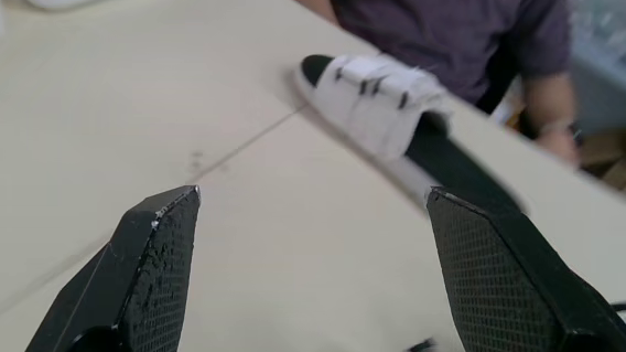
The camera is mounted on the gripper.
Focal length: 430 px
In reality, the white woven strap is 9.9cm wide.
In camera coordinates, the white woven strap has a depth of 38.1cm.
